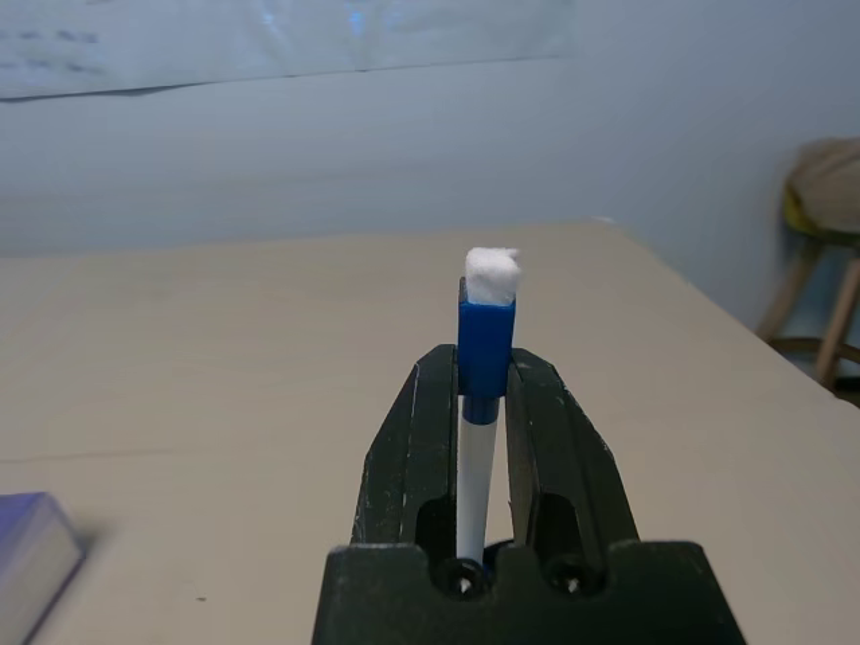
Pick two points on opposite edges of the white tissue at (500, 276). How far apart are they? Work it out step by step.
Real span ≈ 1.2 cm
Opposite edges: (465, 276), (519, 276)
Span in the image = 519 - 465 = 54 px
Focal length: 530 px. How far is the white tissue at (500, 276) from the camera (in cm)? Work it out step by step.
Distance = focal length · real span / span in the image = 530 · 1.2 / 54 = 11.8 cm
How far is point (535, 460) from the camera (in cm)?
8.9
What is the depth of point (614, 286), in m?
0.71
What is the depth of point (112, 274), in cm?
88.0
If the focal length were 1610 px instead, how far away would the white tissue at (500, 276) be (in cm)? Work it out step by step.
Distance = focal length · real span / span in the image = 1610 · 1.2 / 54 = 35.8 cm
